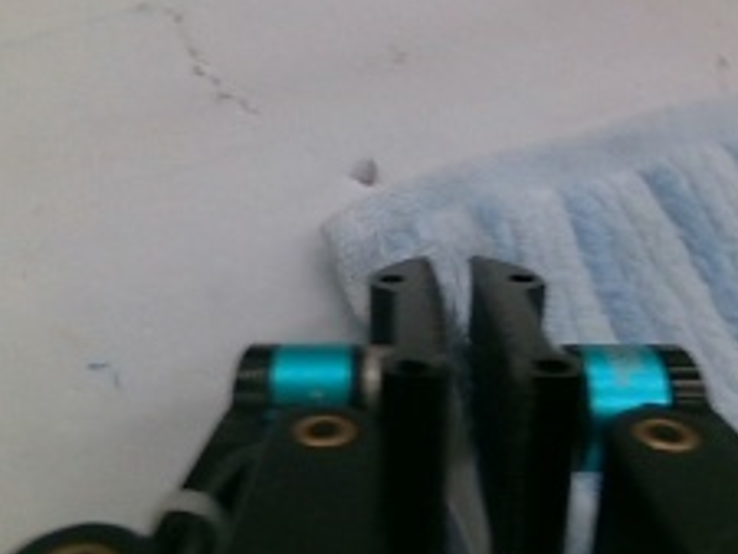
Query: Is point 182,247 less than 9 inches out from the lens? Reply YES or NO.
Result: YES
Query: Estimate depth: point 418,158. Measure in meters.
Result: 0.141
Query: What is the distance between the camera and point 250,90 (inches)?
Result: 5.9
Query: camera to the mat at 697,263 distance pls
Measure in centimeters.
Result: 11.3
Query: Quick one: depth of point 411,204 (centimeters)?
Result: 12.0
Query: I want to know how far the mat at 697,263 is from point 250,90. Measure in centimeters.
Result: 9.3
